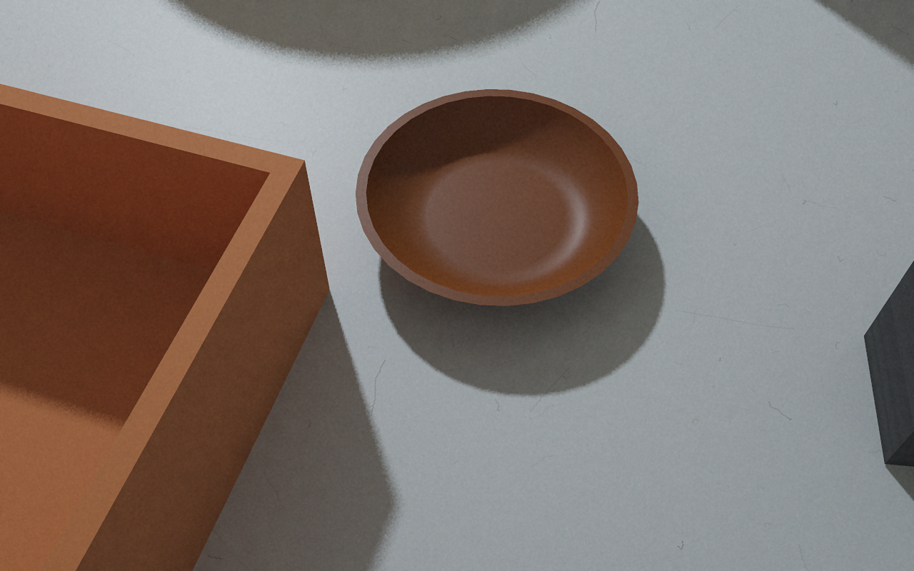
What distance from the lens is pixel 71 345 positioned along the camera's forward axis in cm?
25.5

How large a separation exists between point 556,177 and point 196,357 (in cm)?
13.3

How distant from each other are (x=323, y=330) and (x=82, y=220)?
76 millimetres

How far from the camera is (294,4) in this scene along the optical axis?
1.111 ft

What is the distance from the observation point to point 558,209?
0.28m

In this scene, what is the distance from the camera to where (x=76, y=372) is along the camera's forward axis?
0.25m

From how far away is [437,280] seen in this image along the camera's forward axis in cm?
25.9

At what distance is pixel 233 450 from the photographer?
0.751 feet

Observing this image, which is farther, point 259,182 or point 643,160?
point 643,160

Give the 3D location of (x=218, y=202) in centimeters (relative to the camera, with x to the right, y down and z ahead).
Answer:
(-6.0, -2.1, 24.0)

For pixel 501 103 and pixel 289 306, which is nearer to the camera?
pixel 289 306

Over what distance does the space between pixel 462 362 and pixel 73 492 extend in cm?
10.1

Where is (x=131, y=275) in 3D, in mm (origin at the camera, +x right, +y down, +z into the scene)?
(-91, -3, 268)

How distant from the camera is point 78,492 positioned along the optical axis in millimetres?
231

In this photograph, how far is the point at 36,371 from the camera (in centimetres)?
25.1

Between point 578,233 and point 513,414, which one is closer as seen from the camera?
point 513,414

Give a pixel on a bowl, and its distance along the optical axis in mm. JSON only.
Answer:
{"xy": [497, 197], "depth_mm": 283}

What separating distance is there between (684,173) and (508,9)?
9.2cm
